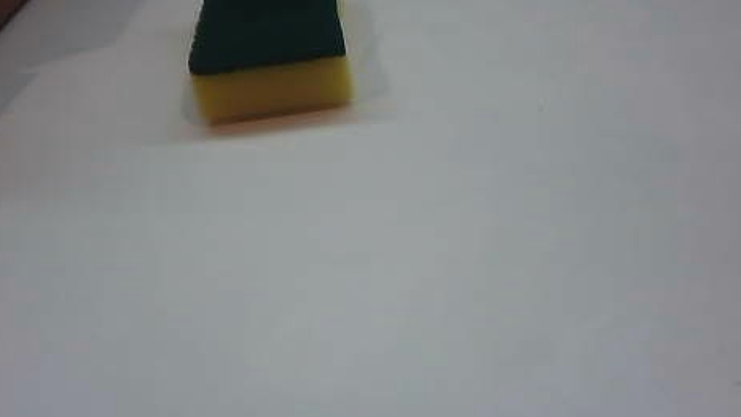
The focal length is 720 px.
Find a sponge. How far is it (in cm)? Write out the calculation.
Position in the image: (270, 46)
Edge pixels: (191, 46), (339, 25)
Apparent span = √((339 - 191)² + (46 - 25)²) = 149 px
Physical span ≈ 6.8 cm
Distance = focal length · physical span / apparent span = 720 · 6.8 / 149 = 32.9 cm
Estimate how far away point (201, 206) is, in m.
0.291
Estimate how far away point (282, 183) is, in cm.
29.5
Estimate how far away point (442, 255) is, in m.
0.257
